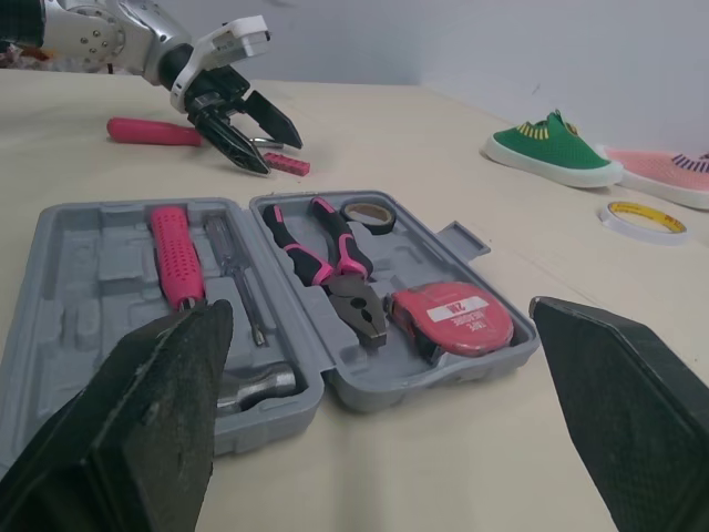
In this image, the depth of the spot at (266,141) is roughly 19.0 in.
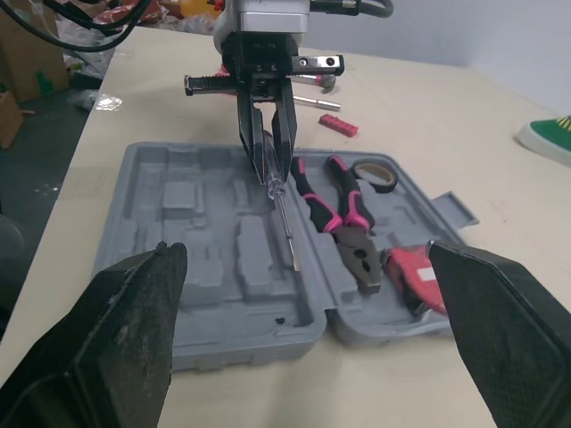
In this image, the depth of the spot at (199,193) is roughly 10.6 in.
